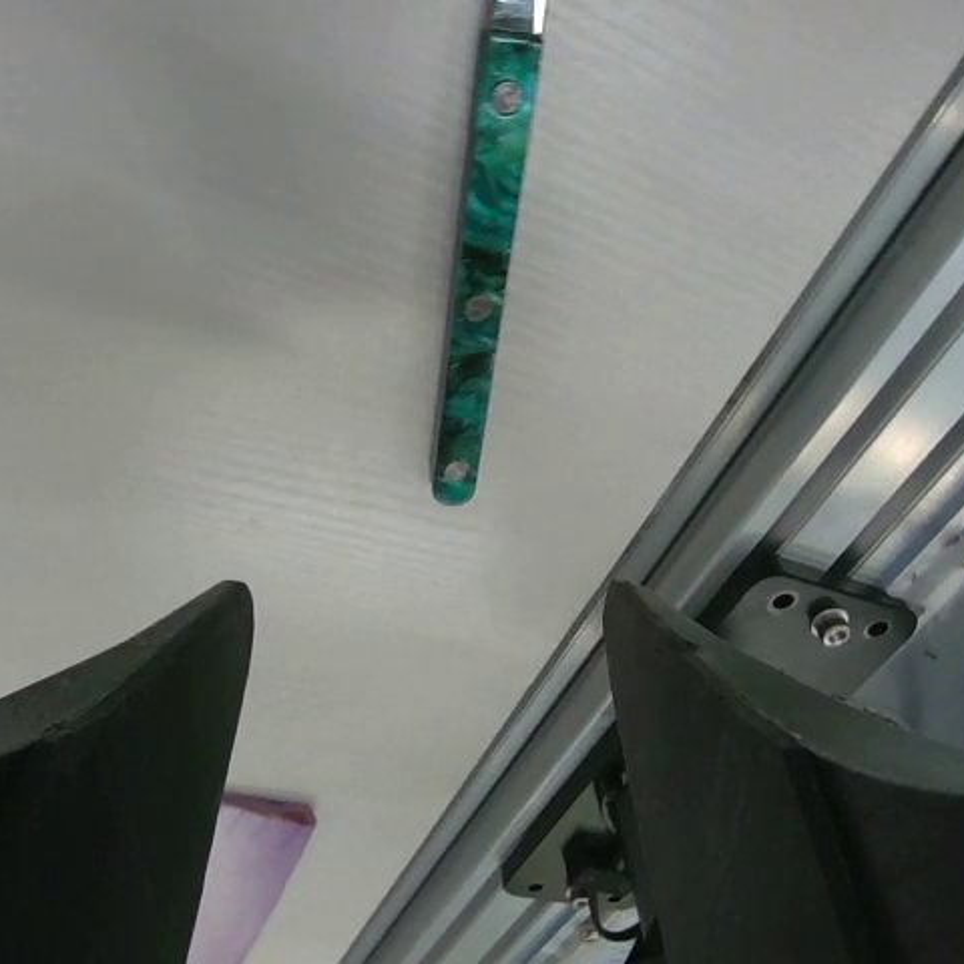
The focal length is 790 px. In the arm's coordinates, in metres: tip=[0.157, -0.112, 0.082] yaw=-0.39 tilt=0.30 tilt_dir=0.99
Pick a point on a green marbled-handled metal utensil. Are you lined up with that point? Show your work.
Green marbled-handled metal utensil: at (507, 51)
Where the gripper would land: (413, 411)
Gap right in the image ≈ 0.019 m
Gap up in the image ≈ 0.087 m
Image right, in the arm's axes = (cos(yaw), sin(yaw)) = (cos(-0.39), sin(-0.39)) = (0.925, -0.380)
Image up, in the arm's axes = (-sin(yaw), cos(yaw)) = (0.380, 0.925)
Move = gap right · image right + gap up · image up = 0.019 · (0.925, -0.380) + 0.087 · (0.380, 0.925) = (0.051, 0.073) m
Goal = tip + move = (0.157, -0.112) + (0.051, 0.073) = (0.208, -0.039) m
Distance to move = √(0.051² + 0.073²) = 0.089 m
Lined up (within 0.02 m)? 0.089 ≥ 0.02, so no
